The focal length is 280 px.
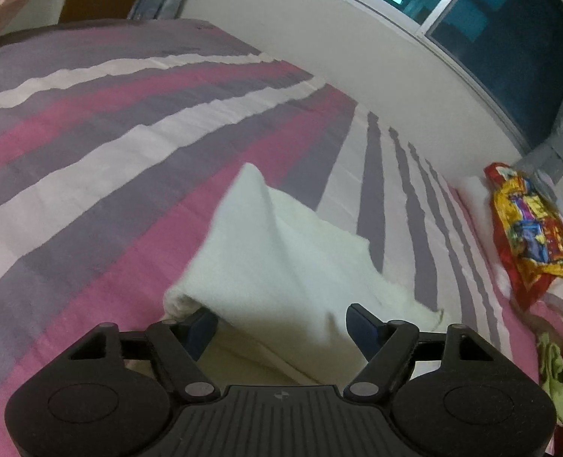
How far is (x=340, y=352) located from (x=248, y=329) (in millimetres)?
77

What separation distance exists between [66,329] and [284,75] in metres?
0.896

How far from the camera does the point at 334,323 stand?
0.203 metres

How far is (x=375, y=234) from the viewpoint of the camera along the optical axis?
0.356 meters

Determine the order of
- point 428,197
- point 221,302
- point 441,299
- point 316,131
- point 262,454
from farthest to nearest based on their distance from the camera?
point 428,197
point 316,131
point 441,299
point 221,302
point 262,454

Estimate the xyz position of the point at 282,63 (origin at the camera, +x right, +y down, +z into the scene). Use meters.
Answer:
(0.004, -0.646, 0.966)

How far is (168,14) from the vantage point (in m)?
0.902

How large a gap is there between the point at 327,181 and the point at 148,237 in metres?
0.265

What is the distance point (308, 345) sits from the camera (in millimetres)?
174

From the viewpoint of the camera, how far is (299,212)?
10.94 inches

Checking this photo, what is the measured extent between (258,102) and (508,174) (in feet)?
3.048

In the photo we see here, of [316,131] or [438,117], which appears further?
[438,117]

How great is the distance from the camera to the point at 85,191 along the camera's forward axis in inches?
6.92

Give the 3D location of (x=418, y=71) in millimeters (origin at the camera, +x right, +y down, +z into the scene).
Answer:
(563, -658, 931)

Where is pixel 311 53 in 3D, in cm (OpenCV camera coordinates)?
(12.4, -73.2, 100.5)

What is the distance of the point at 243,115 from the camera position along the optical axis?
40.4 centimetres

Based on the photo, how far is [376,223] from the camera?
378 millimetres

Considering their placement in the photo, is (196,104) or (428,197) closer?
(196,104)

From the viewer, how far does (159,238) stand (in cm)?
18.5

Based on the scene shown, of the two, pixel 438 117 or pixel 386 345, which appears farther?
pixel 438 117

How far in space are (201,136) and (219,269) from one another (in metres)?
0.206

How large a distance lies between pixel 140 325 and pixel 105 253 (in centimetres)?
5.5

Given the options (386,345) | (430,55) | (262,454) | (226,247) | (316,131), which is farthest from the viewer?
(430,55)
